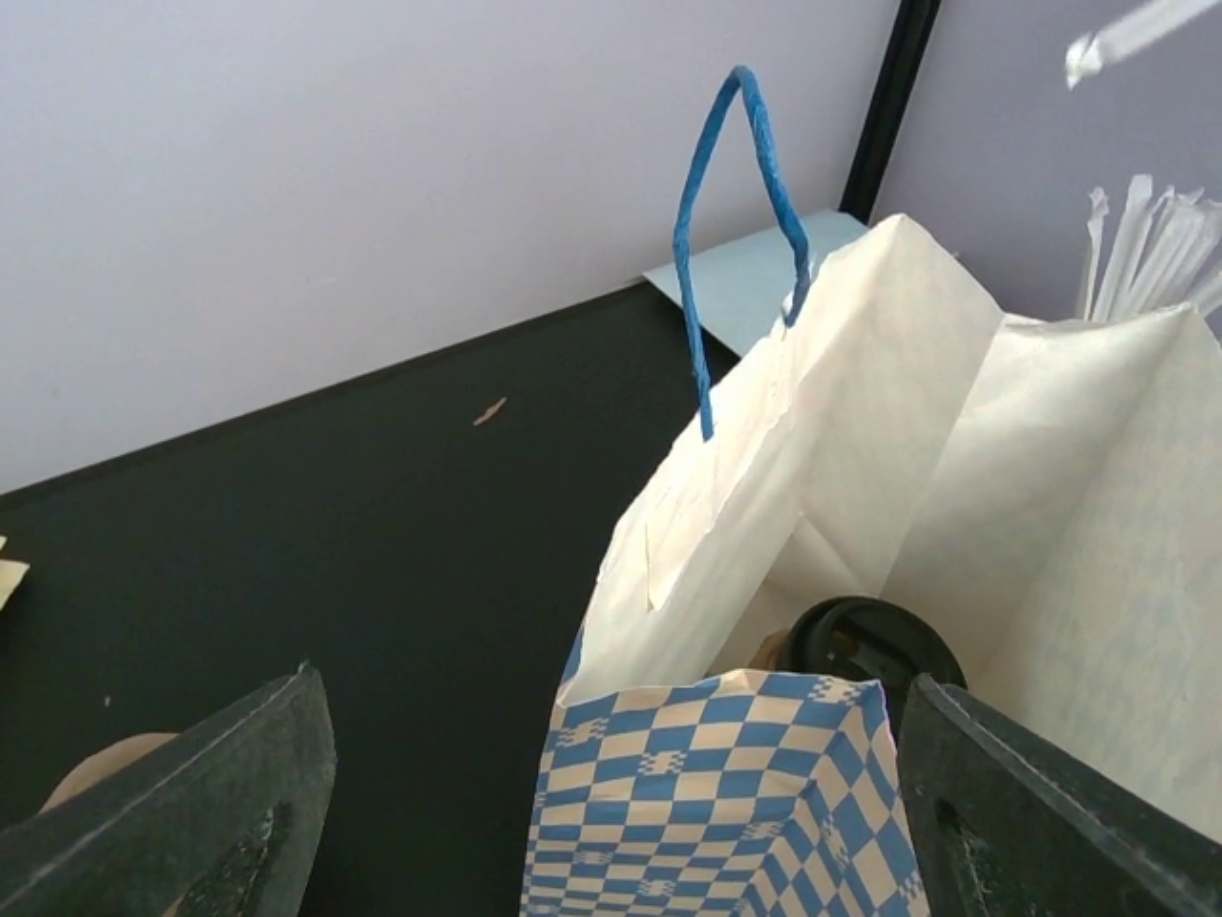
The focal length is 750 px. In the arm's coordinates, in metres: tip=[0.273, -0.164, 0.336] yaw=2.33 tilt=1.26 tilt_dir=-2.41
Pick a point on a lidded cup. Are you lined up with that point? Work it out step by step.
Lidded cup: at (873, 646)
Spot straight below the gripper: below the picture
Gap right in the picture ≈ 0.136 m
Gap up in the picture ≈ 0.152 m
Picture right, in the arm's axes = (cos(yaw), sin(yaw)) = (cos(2.33), sin(2.33)) = (-0.688, 0.725)
Picture up, in the arm's axes = (-sin(yaw), cos(yaw)) = (-0.725, -0.688)
Move = gap right × picture right + gap up × picture up = 0.136 × (-0.688, 0.725) + 0.152 × (-0.725, -0.688) = (-0.204, -0.006) m
Target = tip + move = (0.273, -0.164) + (-0.204, -0.006) = (0.069, -0.170) m
Distance to move = √((-0.204)² + (-0.006)²) = 0.204 m
Lined up (within 0.02 m)? 0.204 ≥ 0.02, so no
